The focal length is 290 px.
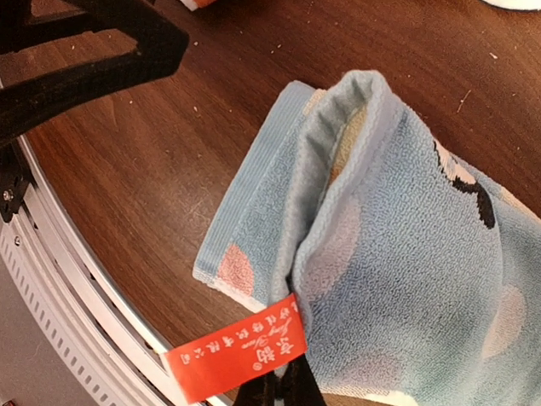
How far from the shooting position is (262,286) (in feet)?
0.483

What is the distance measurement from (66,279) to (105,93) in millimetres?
208

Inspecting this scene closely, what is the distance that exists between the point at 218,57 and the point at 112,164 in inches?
4.16

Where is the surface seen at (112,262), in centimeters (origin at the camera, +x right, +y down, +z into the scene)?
(-11.5, 4.3, 18.7)

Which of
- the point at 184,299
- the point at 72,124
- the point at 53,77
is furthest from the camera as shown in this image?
the point at 72,124

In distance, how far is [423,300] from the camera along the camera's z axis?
11.7 cm

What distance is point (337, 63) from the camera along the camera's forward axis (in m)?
0.151

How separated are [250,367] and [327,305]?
0.063 metres

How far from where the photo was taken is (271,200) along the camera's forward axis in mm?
148

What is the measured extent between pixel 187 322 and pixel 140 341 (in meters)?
0.050

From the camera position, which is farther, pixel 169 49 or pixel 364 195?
pixel 364 195

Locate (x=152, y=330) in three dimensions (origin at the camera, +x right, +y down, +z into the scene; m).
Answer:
(-0.085, 0.091, 0.181)

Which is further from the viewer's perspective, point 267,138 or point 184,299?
point 184,299

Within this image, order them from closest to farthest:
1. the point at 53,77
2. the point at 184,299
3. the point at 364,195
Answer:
the point at 53,77 < the point at 364,195 < the point at 184,299

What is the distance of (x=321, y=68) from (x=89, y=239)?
0.203m

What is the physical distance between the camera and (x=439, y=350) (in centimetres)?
11.9

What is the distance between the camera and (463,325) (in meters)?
0.116

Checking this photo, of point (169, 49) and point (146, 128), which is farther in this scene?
point (146, 128)

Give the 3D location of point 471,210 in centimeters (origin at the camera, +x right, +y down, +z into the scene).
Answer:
(8.7, 0.3, 10.4)

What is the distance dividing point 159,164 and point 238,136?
56mm

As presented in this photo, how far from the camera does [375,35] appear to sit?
14.5cm

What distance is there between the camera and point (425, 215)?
0.354 ft

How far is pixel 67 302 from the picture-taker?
200 mm
